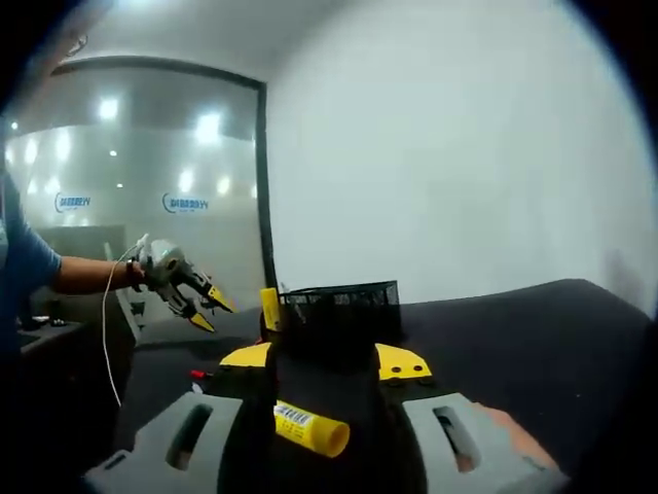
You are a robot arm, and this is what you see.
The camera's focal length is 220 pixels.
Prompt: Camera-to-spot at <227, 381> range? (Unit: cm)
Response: 6.4 cm

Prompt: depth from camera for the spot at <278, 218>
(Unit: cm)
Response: 109.5 cm

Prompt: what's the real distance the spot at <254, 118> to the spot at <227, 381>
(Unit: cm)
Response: 153.4 cm

